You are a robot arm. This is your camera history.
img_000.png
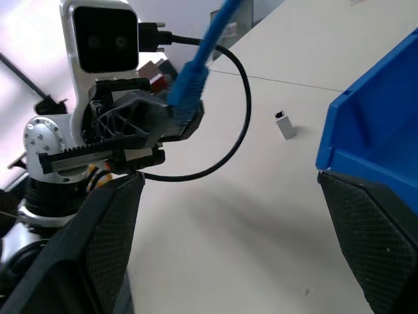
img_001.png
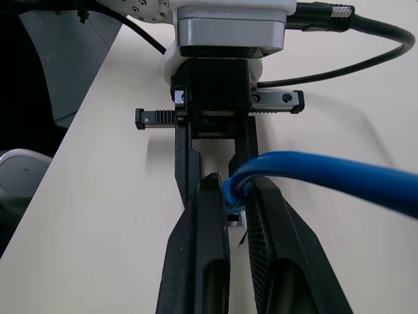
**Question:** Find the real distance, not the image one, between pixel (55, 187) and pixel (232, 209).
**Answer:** 0.144 m

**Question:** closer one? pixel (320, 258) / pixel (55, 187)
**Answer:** pixel (320, 258)

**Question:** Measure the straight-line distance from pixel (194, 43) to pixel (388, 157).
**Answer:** 0.181 m

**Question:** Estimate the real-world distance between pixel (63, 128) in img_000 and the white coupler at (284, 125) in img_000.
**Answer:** 0.255 m

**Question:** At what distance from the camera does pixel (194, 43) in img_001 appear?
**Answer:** 0.096 m

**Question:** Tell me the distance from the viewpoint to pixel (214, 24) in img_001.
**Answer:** 0.094 m

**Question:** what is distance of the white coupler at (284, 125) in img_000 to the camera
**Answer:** 0.336 m

